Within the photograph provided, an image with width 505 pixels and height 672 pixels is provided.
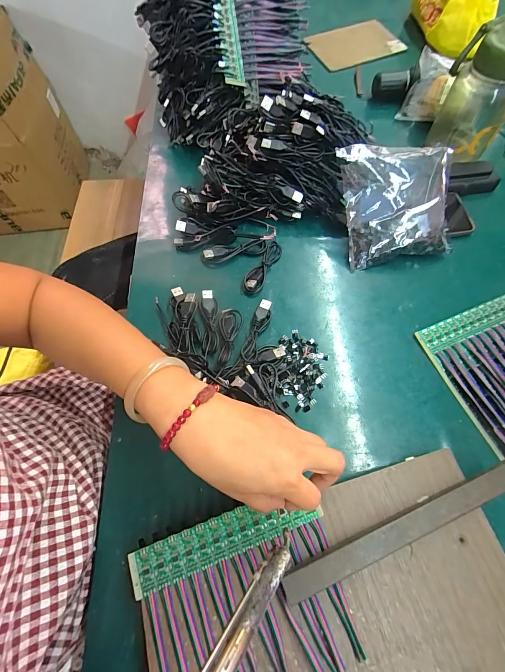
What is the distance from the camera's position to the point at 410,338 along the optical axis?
389mm

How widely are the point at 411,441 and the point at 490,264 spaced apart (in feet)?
0.898

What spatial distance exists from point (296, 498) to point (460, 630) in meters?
0.172

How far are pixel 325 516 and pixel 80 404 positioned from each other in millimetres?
333

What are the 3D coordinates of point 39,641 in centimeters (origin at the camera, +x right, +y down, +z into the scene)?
(-15.8, 22.7, 23.8)

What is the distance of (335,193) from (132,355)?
0.343m

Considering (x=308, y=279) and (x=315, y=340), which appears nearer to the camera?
(x=315, y=340)

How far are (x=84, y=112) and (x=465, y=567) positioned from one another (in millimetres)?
1750

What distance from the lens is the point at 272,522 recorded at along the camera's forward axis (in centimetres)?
27.9

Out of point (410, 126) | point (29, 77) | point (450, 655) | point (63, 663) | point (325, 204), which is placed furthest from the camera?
point (29, 77)

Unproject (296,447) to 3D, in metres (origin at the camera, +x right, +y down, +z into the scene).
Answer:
(0.033, 0.083, 0.239)

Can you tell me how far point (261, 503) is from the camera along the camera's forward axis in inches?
10.04

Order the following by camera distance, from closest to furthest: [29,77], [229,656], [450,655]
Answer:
[229,656], [450,655], [29,77]

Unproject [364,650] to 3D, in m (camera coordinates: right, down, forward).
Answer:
(0.085, 0.239, 0.243)

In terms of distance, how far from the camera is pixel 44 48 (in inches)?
44.75

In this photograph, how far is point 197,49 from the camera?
0.458m

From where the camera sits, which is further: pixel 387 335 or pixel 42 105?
pixel 42 105

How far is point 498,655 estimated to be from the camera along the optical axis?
244 mm

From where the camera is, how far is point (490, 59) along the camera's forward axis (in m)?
0.399

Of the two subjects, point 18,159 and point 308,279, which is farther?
point 18,159

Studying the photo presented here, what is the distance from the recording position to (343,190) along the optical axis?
42.9cm

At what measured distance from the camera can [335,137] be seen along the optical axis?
1.338 feet

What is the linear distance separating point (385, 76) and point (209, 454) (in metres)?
0.657
